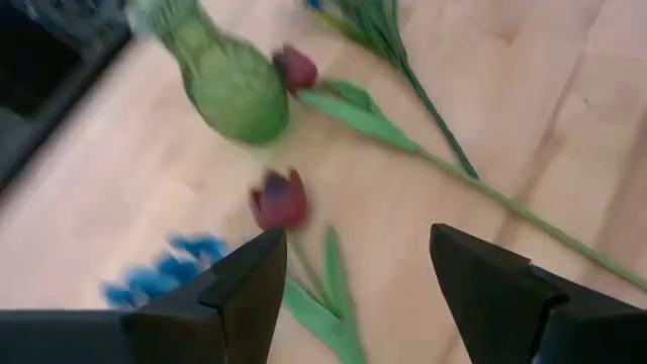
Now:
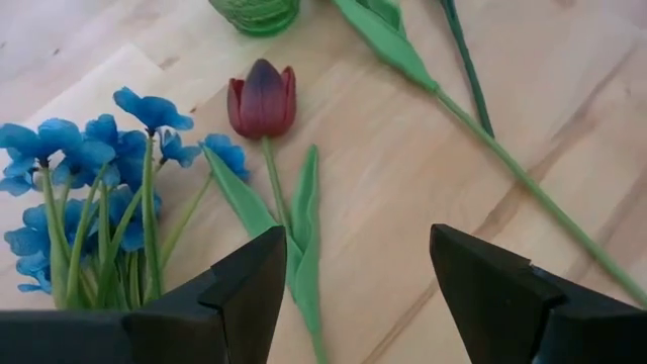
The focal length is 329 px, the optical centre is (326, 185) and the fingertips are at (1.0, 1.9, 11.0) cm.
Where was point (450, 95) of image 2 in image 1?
[431, 151]
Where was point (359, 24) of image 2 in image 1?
[339, 116]
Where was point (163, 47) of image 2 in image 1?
[192, 173]
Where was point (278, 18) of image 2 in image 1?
[274, 130]
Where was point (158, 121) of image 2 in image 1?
[202, 248]
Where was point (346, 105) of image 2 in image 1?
[347, 183]
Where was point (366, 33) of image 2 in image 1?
[347, 121]
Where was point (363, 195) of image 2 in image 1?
[380, 258]
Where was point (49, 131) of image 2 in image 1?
[134, 281]
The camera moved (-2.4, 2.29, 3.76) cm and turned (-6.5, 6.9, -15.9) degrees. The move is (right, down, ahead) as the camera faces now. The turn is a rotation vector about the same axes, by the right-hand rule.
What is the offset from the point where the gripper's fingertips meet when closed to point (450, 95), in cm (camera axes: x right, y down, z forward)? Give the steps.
In image 1: (431, 151)
Lens distortion: small
Corrected for the turn = (431, 151) rotated by (6.5, -6.9, 15.9) degrees = (400, 139)
Shift in x = 400 − 450 = -50 px
Pixels from centre = 400 − 326 = 74 px
Depth = (focal length × move right − pixels from centre × move ahead) ÷ shift = (329 × (-2.4) − 74 × 3.76) ÷ (-50) = (-789.6 − 278.24) ÷ (-50) = -1067.84 ÷ (-50) = 21.4 cm
Right of the camera = (x − centre x) × depth ÷ focal length = (450 − 326) × 21.4 ÷ 329 = 8.1 cm
Down from the camera = (y − centre y) × depth ÷ focal length = (95 − 185) × 21.4 ÷ 329 = -5.9 cm
Offset = (right, down, depth) − fingertips = (8.1, -5.9, 21.4) − (1.0, 1.9, 11.0) = (7.1, -7.8, 10.4) cm
Would closing now pinch that exact spot? no
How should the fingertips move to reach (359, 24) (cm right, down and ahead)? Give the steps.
In image 1: (339, 116)
Lens distortion: small
Corrected for the turn = (339, 116) rotated by (6.5, -6.9, 15.9) degrees = (324, 77)
Shift in y = 77 − 24 = 53 px
Pixels from centre = 77 − 185 = -108 px
Depth = (focal length × move down − pixels from centre × move ahead) ÷ shift = (329 × 2.29 − (-108) × 3.76) ÷ 53 = (753.41 − (-406.08)) ÷ 53 = 1159.49 ÷ 53 = 21.9 cm
Right of the camera = (x − centre x) × depth ÷ focal length = (359 − 326) × 21.9 ÷ 329 = 2.2 cm
Down from the camera = (y − centre y) × depth ÷ focal length = (24 − 185) × 21.9 ÷ 329 = -10.7 cm
Offset = (right, down, depth) − fingertips = (2.2, -10.7, 21.9) − (1.0, 1.9, 11.0) = (1.2, -12.6, 10.9) cm
Would closing now pinch that exact spot? no
